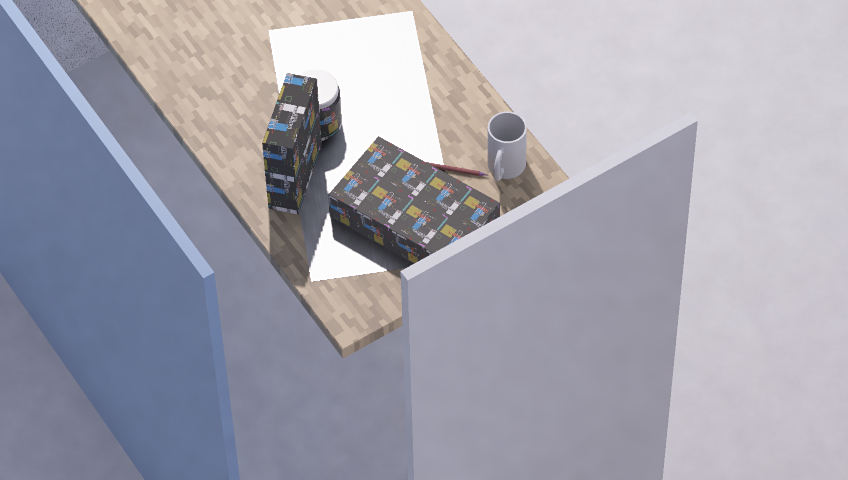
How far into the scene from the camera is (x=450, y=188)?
214.63 inches

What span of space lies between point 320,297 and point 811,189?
1.43 metres

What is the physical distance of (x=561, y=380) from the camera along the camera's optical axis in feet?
17.57

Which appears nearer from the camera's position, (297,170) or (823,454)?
(297,170)

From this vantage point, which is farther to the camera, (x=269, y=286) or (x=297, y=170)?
(x=269, y=286)

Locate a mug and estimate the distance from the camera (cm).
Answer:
[506,145], 546.4 cm

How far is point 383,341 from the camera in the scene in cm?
624.6

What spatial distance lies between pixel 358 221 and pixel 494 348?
44.8 centimetres

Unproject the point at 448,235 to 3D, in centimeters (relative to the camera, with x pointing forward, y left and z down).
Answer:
(539.6, -4.2, -0.8)

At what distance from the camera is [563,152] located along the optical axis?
21.325ft

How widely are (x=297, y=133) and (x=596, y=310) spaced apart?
0.60 meters

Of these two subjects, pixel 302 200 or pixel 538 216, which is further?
pixel 302 200

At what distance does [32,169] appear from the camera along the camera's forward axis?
562.1 cm

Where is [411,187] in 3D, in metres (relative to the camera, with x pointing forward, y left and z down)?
(5.454, 0.022, -0.091)

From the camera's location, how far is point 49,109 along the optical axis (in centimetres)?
527.9

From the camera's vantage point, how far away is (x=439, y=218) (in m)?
5.42

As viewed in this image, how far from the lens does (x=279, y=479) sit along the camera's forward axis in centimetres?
607.1

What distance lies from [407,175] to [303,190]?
0.618 ft
